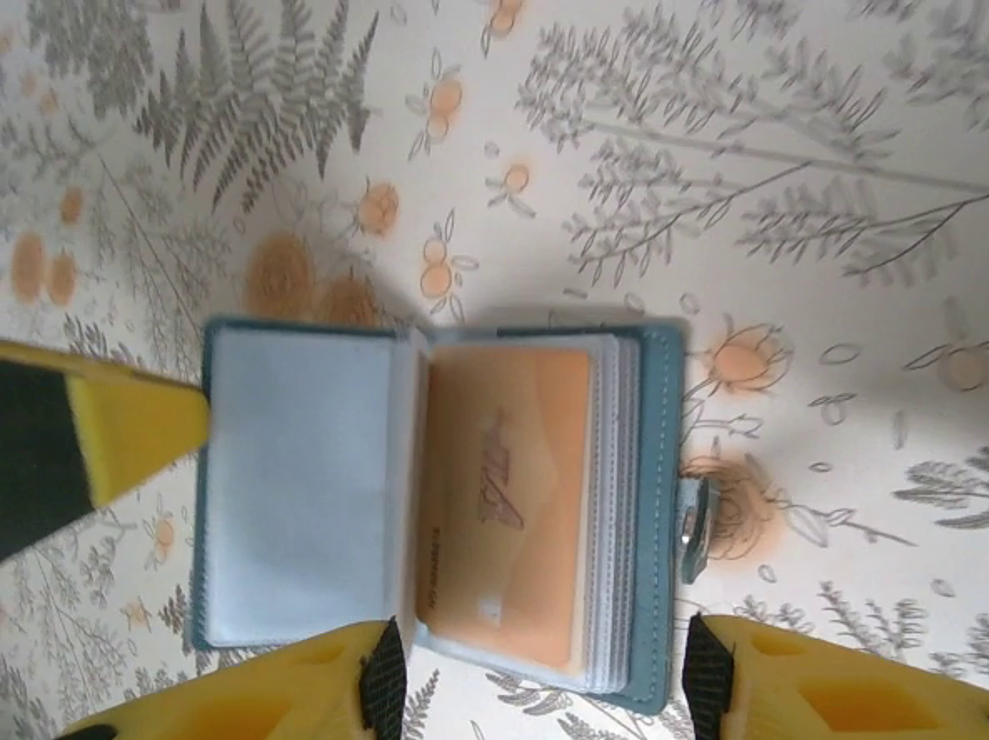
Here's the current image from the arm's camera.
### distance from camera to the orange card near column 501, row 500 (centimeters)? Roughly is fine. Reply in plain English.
From the lens, the orange card near column 501, row 500 is about 19cm away.

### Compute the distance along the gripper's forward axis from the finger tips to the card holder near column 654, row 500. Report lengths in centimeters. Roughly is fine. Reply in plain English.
The fingertips would come level with the card holder near column 654, row 500 after a forward move of 7cm.

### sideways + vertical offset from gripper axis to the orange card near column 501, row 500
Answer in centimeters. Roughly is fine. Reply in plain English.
Aligning the claw with the orange card near column 501, row 500 in the gripper's own frame takes 1cm to the left and 3cm down.

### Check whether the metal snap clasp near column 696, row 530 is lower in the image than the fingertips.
Nope.

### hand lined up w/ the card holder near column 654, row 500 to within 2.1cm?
Nope

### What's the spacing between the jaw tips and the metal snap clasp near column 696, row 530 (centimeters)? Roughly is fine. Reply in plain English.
Measured at the fingertips, my distance to the metal snap clasp near column 696, row 530 is 9cm.

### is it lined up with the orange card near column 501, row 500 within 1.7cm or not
Nope

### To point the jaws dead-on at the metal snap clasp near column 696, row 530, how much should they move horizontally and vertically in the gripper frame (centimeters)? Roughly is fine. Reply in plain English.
The alignment correction needed for the metal snap clasp near column 696, row 530 in the gripper's own frame is 4cm to the right and 3cm down.

